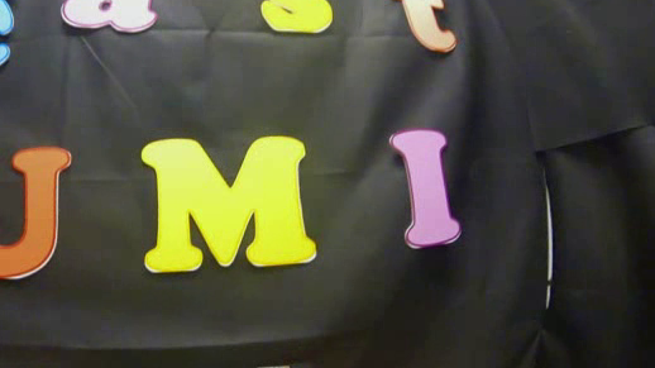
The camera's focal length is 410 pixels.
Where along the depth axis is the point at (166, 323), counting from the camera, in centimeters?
67.3 centimeters.
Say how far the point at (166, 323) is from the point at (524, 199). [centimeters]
91.1 centimeters.
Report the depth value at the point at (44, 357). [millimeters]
547 millimeters.
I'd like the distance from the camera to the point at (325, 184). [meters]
0.871 meters.
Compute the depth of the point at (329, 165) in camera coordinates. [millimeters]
884 millimeters.
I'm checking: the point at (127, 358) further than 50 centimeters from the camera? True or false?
True.
